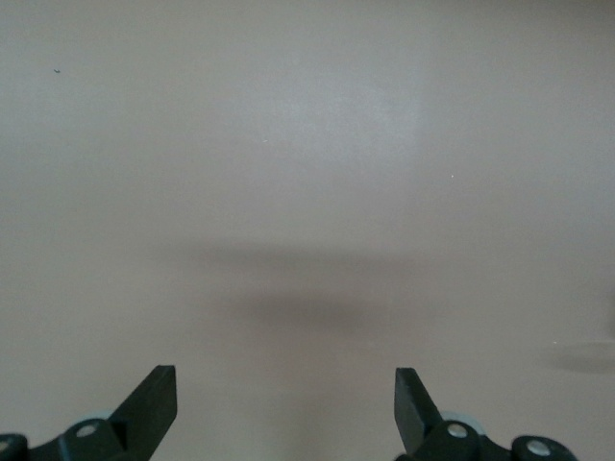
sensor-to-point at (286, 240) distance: 56.1cm.
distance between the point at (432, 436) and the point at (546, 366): 60.3cm.
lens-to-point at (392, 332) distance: 57.9cm.
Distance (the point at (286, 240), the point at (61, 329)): 39.6cm.
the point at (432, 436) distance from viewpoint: 10.4cm.
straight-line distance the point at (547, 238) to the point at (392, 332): 27.0cm.
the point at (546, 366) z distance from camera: 58.1cm.
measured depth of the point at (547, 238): 54.9cm.
